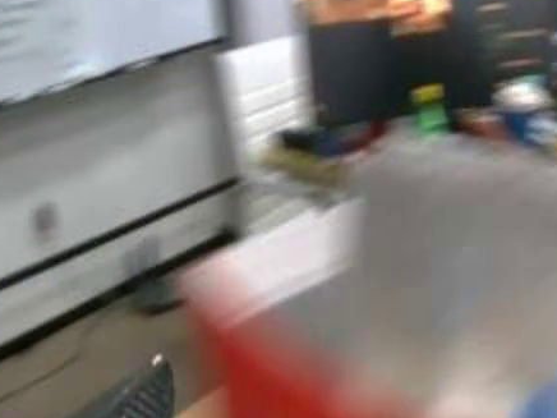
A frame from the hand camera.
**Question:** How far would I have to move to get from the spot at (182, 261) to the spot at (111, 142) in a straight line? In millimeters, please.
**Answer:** 556 millimeters.

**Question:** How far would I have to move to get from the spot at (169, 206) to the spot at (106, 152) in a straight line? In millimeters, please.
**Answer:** 361 millimeters.

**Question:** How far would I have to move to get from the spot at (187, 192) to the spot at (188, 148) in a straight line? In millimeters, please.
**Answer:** 155 millimeters.

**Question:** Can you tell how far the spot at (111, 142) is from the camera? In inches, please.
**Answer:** 112 inches.

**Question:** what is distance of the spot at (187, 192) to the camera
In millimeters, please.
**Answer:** 3115 millimeters.

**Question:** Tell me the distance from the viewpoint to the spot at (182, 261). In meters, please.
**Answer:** 3.13 meters.

